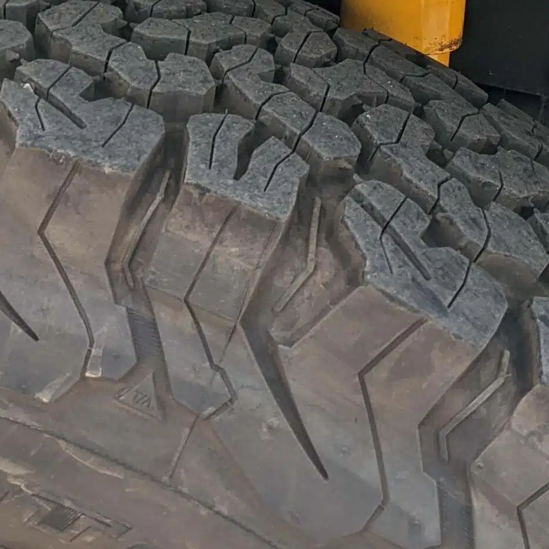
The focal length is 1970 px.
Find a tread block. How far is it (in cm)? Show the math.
Position in the image: (62, 228)
Edges: (50, 399), (74, 68)
Size in pixels = √((74 − 50)² + (399 − 68)²) = 332 px
True size ≈ 12.2 cm
Depth = focal length × true size / size in pixels = 1970 × 12.2 / 332 = 72.4 cm
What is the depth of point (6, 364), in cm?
72.5
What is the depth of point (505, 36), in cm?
103.1
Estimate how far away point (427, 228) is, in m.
0.752
